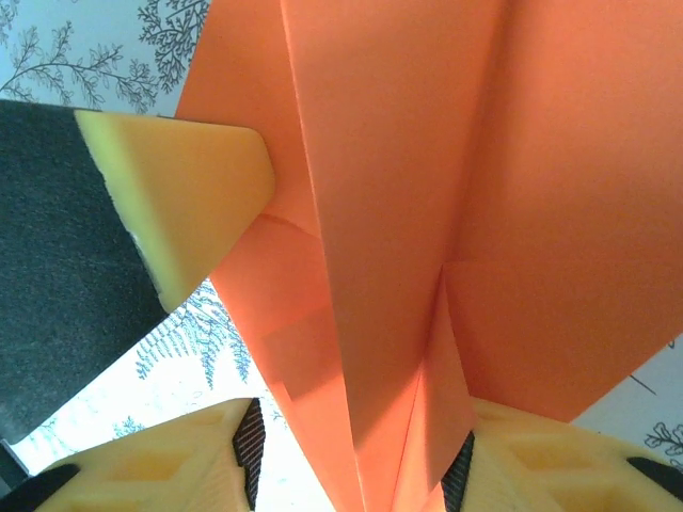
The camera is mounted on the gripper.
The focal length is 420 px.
Input: Calculate the end-effector-frame translation, excluding approach, that aligns the gripper with the orange sheet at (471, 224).
a. 2.6 cm left, then 4.0 cm down
b. 2.6 cm left, then 4.0 cm up
c. 2.6 cm right, then 4.0 cm up
d. 2.6 cm right, then 4.0 cm down
Output: c
Input: Find the depth of the orange sheet.
a. 9.0 cm
b. 4.8 cm
c. 2.6 cm
Output: a
